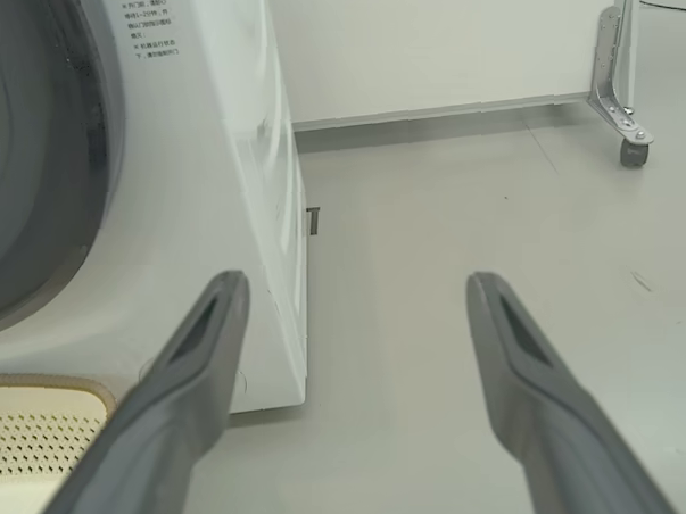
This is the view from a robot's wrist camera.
Pixel (350, 276) — depth?
A. 85.0cm
B. 53.5cm
C. 214.7cm
D. 135.1cm
Answer: A
What's the z-distance of pixel (109, 47) from the camera?
A. 37.1cm
B. 53.9cm
Answer: A
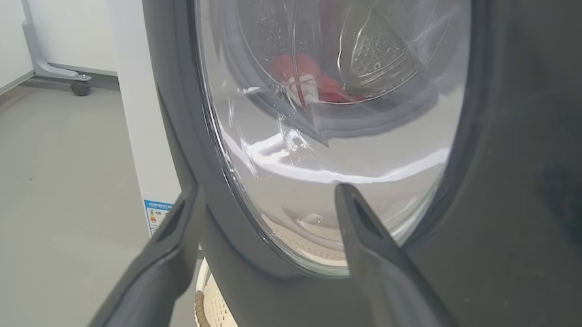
Pixel (80, 180) — depth?
A. 133.1cm
B. 29.6cm
C. 62.8cm
Answer: C
What's the z-distance of pixel (95, 228) from the camera?
A. 81.6cm
B. 56.0cm
C. 38.5cm
Answer: B
